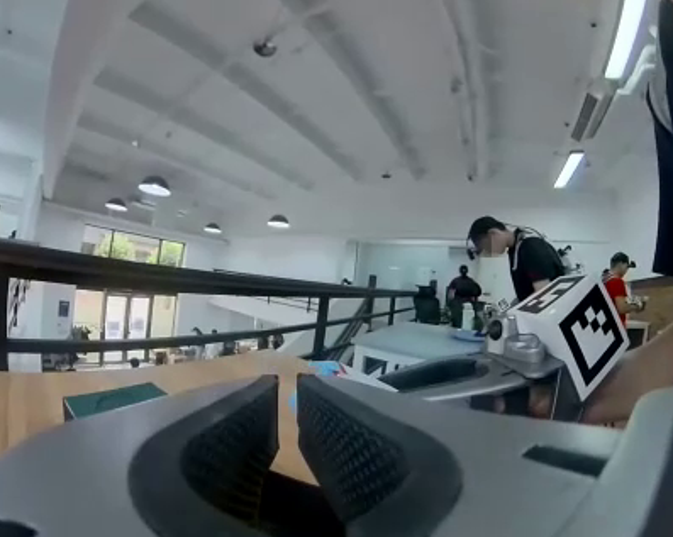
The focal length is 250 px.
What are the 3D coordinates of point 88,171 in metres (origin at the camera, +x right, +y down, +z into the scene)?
(-6.185, -2.374, 4.373)

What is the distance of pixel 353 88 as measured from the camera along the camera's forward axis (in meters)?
2.858

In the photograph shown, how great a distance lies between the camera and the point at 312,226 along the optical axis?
6727mm

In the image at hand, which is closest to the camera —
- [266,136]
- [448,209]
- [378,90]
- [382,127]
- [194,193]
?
[378,90]

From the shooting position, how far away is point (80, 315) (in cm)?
493.6

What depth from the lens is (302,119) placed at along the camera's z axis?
401.3 centimetres

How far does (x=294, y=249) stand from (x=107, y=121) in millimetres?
5320

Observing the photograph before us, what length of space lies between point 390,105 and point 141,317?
27.923 feet

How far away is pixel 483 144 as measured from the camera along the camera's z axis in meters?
3.632

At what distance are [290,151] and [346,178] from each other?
178.5 cm

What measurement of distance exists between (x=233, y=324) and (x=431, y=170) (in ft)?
24.473

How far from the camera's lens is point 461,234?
17.121 ft

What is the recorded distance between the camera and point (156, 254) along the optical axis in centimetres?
624.3

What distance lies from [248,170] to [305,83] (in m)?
3.114

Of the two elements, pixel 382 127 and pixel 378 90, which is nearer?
pixel 378 90

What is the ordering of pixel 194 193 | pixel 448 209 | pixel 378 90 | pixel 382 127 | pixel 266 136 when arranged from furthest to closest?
pixel 194 193
pixel 448 209
pixel 266 136
pixel 382 127
pixel 378 90

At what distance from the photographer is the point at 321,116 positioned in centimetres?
390.3

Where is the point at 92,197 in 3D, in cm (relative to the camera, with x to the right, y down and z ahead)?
(-612.3, -172.0, 456.3)

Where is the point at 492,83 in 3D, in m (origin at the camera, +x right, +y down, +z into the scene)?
(2.016, -2.194, 2.530)

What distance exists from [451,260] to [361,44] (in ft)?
15.136

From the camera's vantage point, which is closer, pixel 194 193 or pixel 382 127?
pixel 382 127

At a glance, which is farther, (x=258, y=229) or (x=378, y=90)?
(x=258, y=229)

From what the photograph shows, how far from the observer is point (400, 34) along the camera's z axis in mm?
2115
